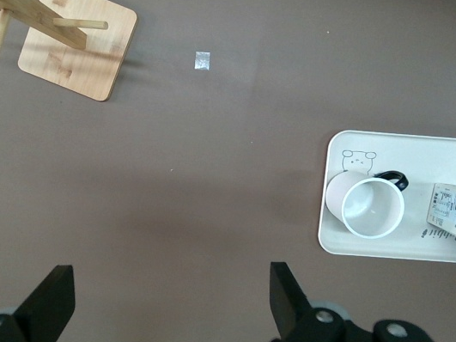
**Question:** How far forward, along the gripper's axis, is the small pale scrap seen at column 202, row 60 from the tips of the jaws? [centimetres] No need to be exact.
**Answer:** I'd say 41 centimetres.

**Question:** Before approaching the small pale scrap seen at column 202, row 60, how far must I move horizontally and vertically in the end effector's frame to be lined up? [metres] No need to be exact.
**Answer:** It's 0.02 metres to the right and 0.17 metres up.

